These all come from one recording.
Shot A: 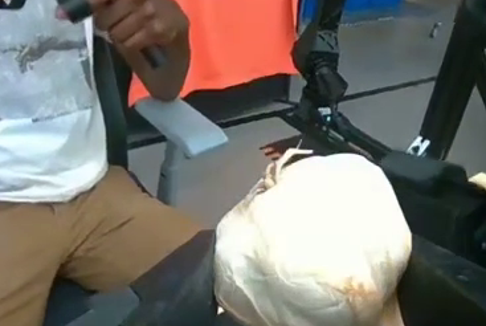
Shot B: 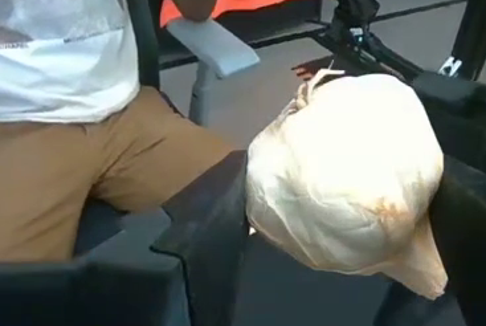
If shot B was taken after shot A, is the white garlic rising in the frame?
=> yes
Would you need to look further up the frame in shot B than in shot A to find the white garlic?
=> yes
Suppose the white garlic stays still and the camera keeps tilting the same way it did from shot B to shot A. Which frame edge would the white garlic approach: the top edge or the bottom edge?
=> the bottom edge
